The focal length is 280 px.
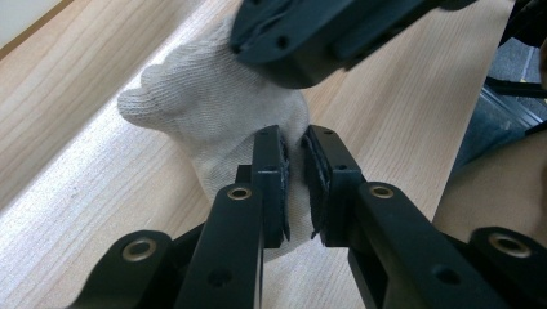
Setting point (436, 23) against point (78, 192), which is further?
point (436, 23)

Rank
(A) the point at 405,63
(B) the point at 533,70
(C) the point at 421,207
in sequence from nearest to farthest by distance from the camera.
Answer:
(C) the point at 421,207, (A) the point at 405,63, (B) the point at 533,70

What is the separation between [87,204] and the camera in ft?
0.38

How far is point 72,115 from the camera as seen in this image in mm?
121

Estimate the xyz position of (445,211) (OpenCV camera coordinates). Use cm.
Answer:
(12.3, 4.1, 19.9)

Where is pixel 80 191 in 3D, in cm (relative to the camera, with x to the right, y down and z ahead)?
(-8.0, 1.5, 11.5)

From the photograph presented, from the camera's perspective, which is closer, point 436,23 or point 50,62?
point 50,62

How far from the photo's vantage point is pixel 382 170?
0.498 ft

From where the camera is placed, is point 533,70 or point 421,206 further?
point 533,70

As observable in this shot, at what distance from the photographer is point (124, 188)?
11.9cm

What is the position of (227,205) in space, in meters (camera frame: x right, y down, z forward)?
(-0.010, 0.011, 0.059)

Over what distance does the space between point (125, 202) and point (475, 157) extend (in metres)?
0.25

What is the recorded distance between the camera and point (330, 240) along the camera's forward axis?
3.01 inches

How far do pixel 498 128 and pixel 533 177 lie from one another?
8.9 cm

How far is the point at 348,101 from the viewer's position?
0.16m

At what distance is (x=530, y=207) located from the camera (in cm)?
18.0

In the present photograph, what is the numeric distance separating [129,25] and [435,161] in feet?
0.59

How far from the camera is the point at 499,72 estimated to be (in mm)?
998

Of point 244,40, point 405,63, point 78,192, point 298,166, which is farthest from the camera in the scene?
point 405,63

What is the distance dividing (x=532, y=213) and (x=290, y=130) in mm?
186

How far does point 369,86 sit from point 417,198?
0.225 ft

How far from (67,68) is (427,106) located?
0.629ft

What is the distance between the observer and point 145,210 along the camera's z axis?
11.9cm
